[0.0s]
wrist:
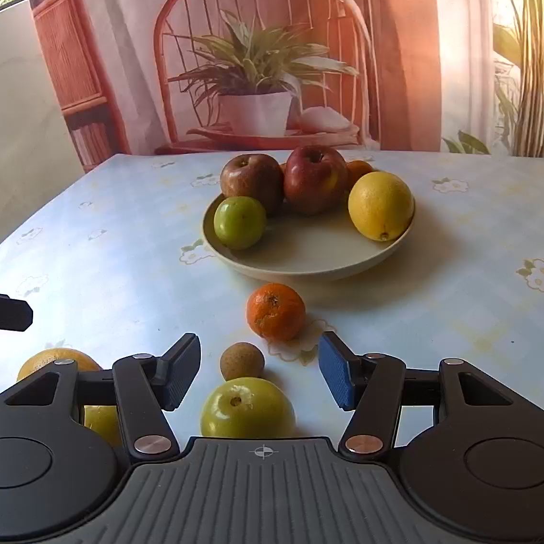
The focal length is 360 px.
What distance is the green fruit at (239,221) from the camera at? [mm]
The camera is 299 mm from the green fruit at (239,221).
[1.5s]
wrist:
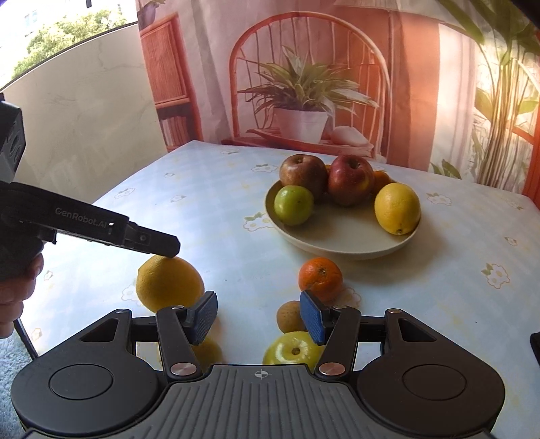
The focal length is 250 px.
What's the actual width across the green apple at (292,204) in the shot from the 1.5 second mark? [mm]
Somewhere near 46 mm.
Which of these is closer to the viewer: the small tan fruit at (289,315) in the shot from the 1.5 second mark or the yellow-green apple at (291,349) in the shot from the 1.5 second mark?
The yellow-green apple is in front.
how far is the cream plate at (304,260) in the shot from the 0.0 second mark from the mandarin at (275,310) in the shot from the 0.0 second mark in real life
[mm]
Straight line: 82 mm.
